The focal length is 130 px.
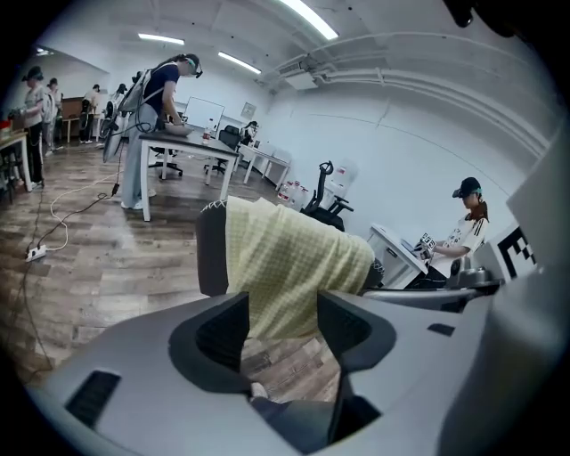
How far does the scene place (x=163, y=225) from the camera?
95.4cm

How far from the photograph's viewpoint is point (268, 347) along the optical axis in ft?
2.01

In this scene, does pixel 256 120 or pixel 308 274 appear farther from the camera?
pixel 256 120

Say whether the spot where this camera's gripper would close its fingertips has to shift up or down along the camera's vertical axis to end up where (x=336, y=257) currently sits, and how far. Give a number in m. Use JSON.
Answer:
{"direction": "up", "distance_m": 0.021}

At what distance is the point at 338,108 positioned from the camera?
2.04 meters

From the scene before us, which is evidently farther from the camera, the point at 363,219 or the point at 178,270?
the point at 363,219

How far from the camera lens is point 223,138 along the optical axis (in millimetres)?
2394

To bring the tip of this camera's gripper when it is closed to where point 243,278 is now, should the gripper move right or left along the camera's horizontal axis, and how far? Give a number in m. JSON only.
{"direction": "left", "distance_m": 0.053}

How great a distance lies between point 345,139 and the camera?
2011 mm

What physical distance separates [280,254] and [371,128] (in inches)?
103.34

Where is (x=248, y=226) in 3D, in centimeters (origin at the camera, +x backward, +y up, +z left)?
(-13.8, 0.2, 3.8)

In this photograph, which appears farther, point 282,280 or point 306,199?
point 306,199

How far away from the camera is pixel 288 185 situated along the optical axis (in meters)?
2.39

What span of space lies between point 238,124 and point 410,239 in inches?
214.68

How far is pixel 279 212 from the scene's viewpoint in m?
0.14

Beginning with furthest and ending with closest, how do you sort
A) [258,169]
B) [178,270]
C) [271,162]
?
[258,169] → [271,162] → [178,270]

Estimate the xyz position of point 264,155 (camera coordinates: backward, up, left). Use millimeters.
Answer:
(-2512, 1477, 417)

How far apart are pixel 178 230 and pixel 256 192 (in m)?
1.80

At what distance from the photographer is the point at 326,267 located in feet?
0.45

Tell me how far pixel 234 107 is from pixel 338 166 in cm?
412.4

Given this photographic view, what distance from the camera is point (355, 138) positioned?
73.43 inches

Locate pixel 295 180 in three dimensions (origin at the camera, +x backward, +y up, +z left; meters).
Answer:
(-2.929, 1.084, -0.235)

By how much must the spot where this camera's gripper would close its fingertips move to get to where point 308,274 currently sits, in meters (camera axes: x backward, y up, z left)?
(-0.031, 0.003, -0.018)

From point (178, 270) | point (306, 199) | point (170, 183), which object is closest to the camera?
point (178, 270)

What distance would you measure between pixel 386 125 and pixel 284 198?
210.4 cm

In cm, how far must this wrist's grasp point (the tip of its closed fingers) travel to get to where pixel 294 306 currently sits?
4.9

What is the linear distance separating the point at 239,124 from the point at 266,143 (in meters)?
2.59
